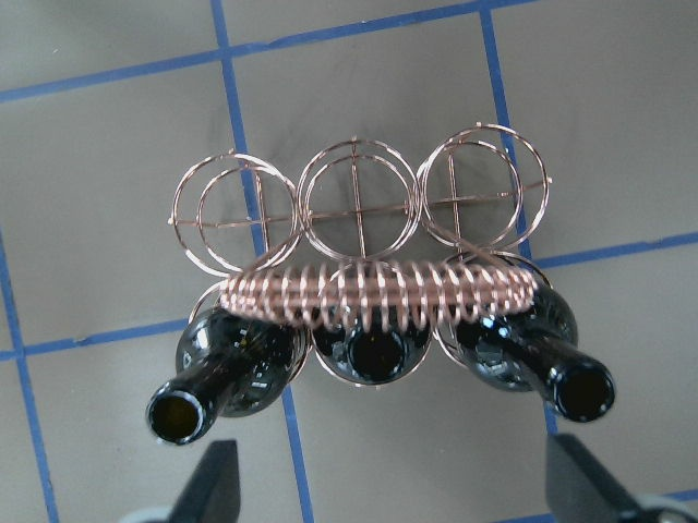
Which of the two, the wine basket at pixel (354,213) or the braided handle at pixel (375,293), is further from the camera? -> wine basket
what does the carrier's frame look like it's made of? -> Copper-colored metal wire
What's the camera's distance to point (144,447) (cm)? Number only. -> 47.8
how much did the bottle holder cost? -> Can't tell from the photo
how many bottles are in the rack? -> Three bottles
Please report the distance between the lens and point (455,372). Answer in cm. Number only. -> 46.6
